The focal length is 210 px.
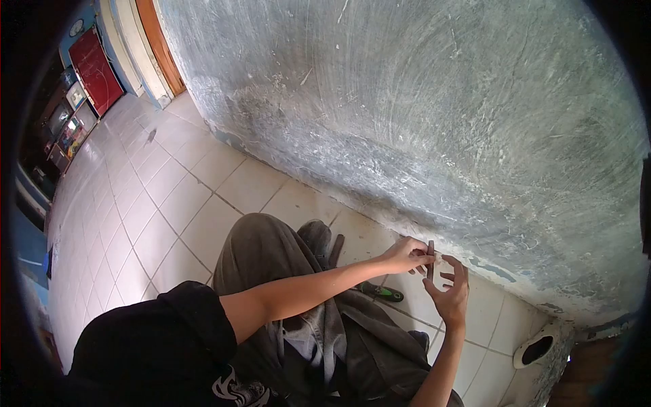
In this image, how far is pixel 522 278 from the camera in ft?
1.23

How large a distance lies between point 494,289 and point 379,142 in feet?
1.90

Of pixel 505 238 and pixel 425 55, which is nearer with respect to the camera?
pixel 425 55

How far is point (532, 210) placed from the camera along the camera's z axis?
0.791ft

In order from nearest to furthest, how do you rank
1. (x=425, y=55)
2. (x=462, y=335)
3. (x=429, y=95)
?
(x=425, y=55)
(x=429, y=95)
(x=462, y=335)

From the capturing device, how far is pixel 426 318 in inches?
18.08

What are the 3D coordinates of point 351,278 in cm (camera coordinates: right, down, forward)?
(2.5, 11.7, 32.7)

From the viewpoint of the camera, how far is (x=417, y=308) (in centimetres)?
47.2

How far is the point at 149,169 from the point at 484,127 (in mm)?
1195

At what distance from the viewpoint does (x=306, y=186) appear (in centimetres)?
65.1

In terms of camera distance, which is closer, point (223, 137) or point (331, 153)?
point (331, 153)

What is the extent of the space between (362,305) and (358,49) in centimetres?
47.3

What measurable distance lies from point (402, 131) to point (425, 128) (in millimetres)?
40

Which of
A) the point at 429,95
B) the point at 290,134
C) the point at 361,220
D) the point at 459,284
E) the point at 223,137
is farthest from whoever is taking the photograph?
the point at 223,137

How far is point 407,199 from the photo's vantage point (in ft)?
1.42

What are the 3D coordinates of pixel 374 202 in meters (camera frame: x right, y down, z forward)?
(0.095, -0.010, 0.514)

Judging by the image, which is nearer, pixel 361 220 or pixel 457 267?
pixel 457 267

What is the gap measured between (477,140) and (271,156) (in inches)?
22.30

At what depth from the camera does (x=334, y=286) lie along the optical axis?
1.029 feet

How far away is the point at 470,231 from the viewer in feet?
1.28

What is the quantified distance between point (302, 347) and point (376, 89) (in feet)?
1.47

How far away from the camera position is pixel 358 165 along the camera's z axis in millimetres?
438

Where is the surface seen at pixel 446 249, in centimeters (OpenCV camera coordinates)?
(29.3, 11.3, 49.5)
